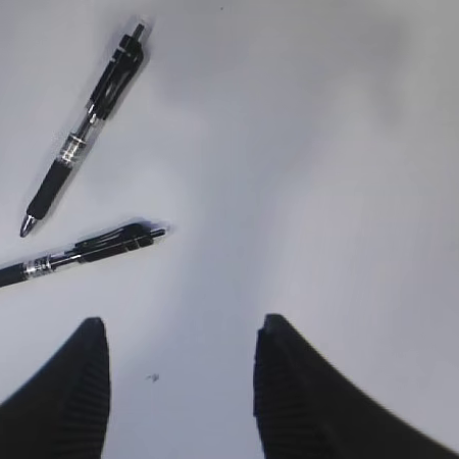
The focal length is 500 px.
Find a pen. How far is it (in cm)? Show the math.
Position in the image: (125, 61)
Edges: (29, 233), (144, 27)
Span in the image = sqrt((144 - 29)**2 + (233 - 27)**2) = 236 px
Real span ~ 14.4 cm
Distance = focal length * real span / span in the image = 500 * 14.4 / 236 = 30.5 cm
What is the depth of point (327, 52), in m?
0.280
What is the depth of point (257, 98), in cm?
28.9
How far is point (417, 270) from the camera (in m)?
0.287
